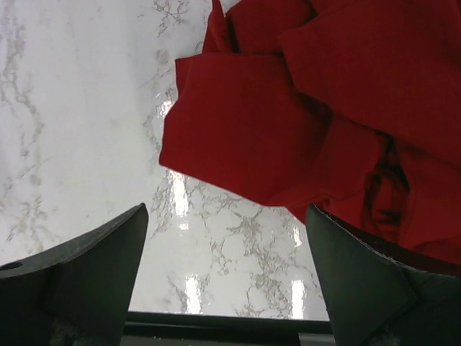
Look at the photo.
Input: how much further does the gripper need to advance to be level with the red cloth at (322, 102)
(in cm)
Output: 9 cm.
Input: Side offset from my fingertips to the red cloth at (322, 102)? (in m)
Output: Right by 0.07 m.
